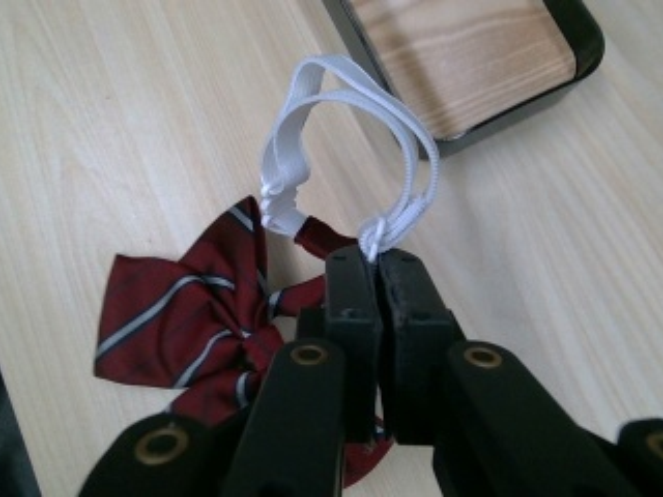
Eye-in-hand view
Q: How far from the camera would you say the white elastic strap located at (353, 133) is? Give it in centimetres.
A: Measured from the camera, the white elastic strap located at (353, 133) is 23.3 centimetres away.
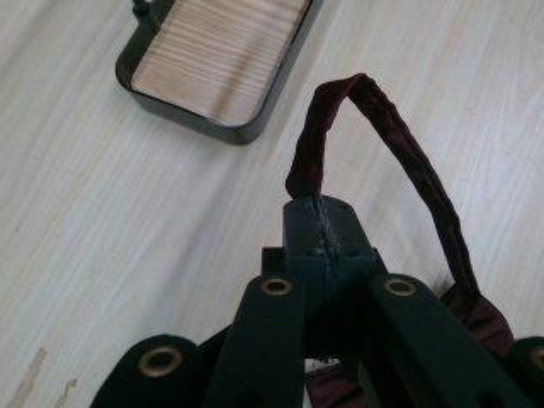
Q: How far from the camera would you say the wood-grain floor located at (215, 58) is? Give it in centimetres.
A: Measured from the camera, the wood-grain floor located at (215, 58) is 25.4 centimetres away.
